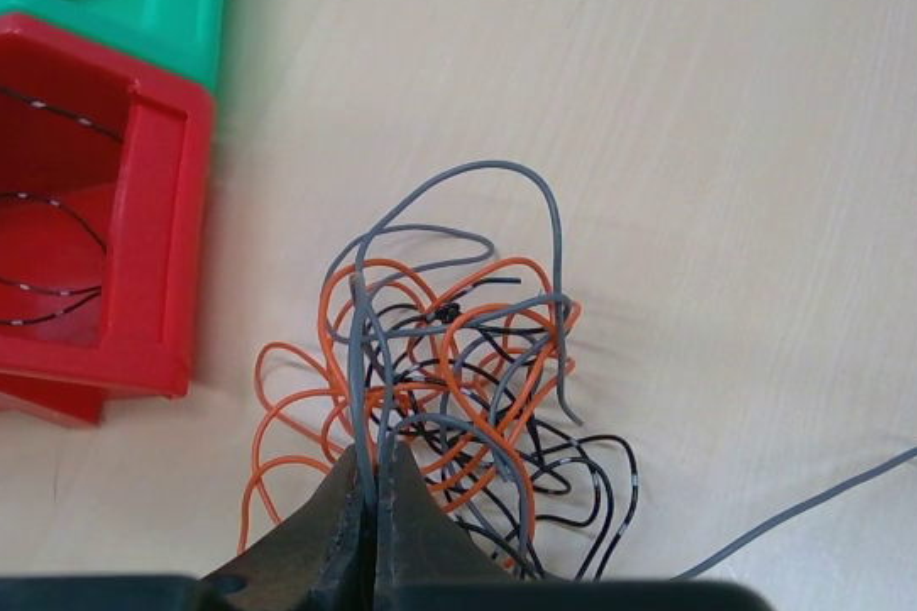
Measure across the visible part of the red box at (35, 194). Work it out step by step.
Actual span ≈ 13.2 cm
Edges: (35, 21), (35, 413)
Apparent span = 413 − 21 = 392 px
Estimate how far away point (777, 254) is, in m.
0.202
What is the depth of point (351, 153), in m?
0.262
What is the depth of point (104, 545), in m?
0.236
